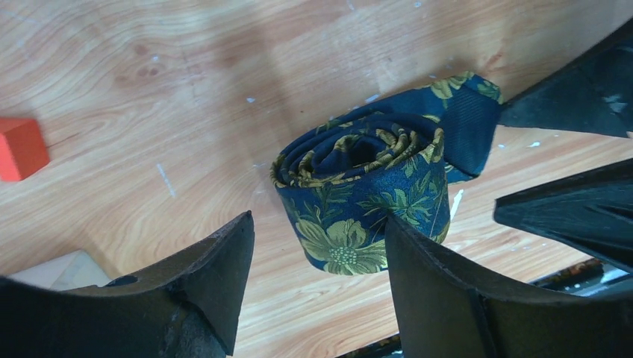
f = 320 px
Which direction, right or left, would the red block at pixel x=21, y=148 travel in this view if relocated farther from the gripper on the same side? Left.
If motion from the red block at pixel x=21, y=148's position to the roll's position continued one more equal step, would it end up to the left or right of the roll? Right.
